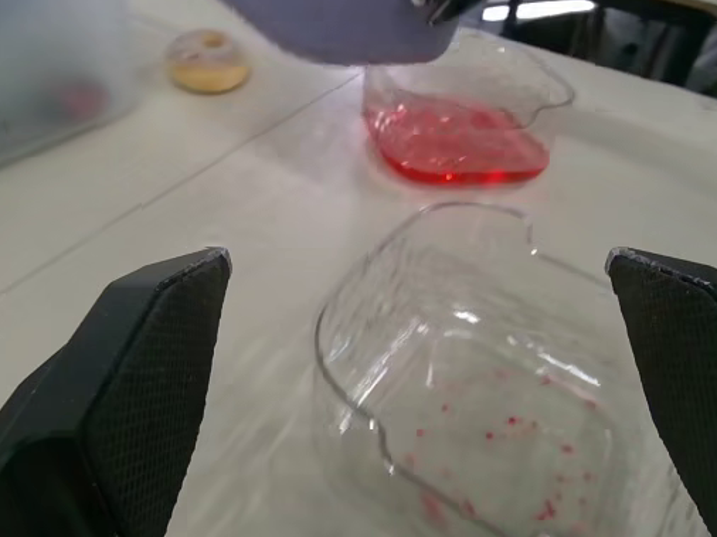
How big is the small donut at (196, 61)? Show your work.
Actual size ≈ 7.1 cm
Opposite edges: (166, 61), (245, 61)
Size in pixels = 245 − 166 = 79 px
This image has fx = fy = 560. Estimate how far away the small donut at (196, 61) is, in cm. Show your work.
Depth = focal length × actual size / size in pixels = 560 × 7.1 / 79 = 50.3 cm
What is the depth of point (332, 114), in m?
0.504
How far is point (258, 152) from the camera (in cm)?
43.9
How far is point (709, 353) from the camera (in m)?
0.072
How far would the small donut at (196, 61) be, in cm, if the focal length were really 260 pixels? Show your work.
Depth = focal length × actual size / size in pixels = 260 × 7.1 / 79 = 23.4 cm
